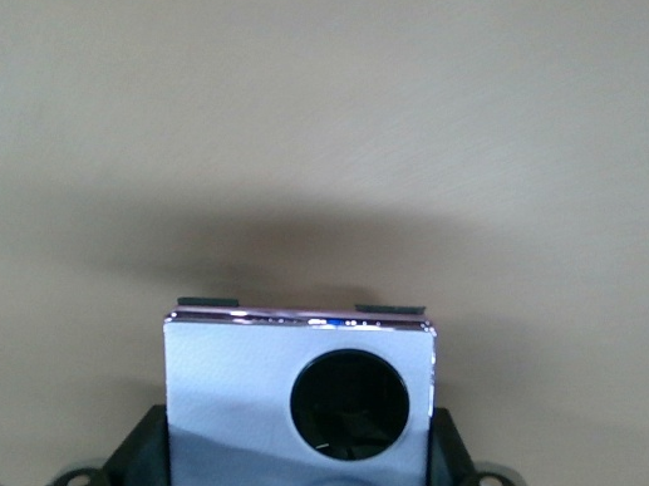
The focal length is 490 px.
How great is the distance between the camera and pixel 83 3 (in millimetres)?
183

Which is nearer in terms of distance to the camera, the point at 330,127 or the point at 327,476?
the point at 327,476

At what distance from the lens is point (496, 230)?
7.00 inches

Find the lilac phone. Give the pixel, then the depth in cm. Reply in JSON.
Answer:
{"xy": [232, 420], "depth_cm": 13.9}

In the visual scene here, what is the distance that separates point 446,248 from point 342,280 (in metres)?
0.041

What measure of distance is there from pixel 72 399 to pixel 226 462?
92 mm

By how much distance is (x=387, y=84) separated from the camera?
177 millimetres

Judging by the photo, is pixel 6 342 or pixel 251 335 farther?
pixel 6 342

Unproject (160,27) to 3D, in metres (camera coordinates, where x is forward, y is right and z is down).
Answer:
(0.182, -0.061, -0.081)

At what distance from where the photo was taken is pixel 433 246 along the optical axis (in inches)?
7.10

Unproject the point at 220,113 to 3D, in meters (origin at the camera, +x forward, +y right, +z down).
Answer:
(0.183, -0.039, -0.048)

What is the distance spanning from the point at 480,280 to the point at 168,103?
134 mm

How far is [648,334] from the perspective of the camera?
177mm

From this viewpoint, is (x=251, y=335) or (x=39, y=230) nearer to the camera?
(x=251, y=335)

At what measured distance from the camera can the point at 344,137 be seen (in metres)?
0.180

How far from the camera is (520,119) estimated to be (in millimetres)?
174

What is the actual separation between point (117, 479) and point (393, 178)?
4.99 inches

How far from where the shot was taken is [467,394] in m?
0.184
